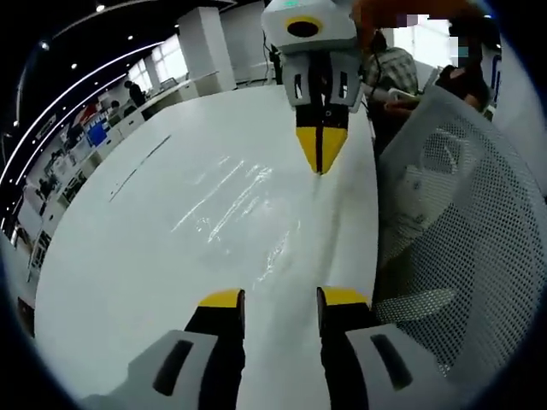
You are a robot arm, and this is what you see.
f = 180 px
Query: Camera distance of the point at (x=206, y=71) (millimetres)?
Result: 3322 mm
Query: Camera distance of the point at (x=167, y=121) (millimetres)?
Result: 633 mm
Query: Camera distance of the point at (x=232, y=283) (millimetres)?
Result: 177 mm
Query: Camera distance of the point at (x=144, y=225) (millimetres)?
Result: 251 mm
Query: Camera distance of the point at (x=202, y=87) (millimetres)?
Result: 3042 mm
